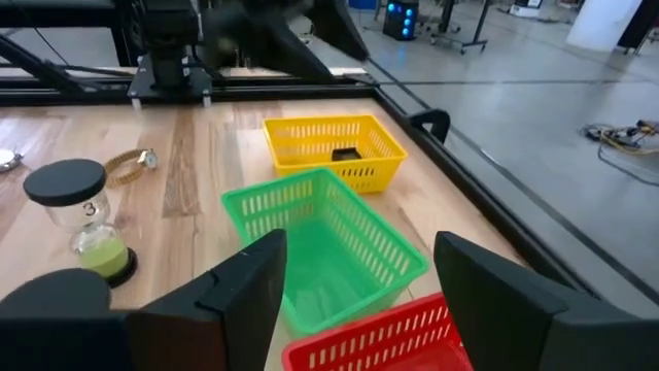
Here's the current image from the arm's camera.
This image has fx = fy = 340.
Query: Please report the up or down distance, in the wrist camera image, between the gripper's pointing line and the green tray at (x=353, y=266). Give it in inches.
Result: down 5.0 inches
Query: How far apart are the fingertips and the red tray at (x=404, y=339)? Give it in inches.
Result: approximately 6.3 inches
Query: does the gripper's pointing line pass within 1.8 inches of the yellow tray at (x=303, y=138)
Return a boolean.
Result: false
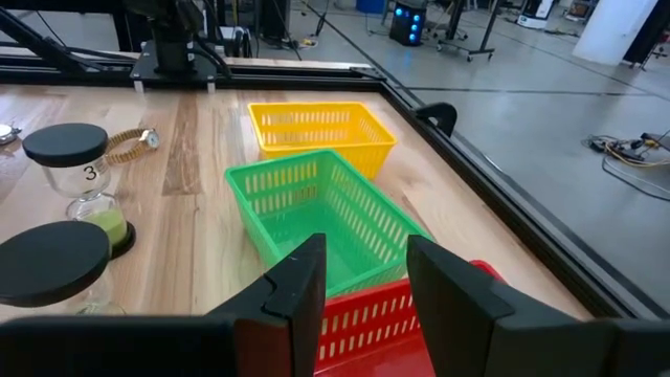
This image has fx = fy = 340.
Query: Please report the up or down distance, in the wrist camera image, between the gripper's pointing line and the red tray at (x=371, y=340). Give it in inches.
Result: down 4.9 inches
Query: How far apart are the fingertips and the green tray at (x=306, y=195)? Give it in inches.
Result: approximately 9.9 inches
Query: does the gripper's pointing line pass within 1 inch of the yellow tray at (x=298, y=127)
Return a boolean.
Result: false
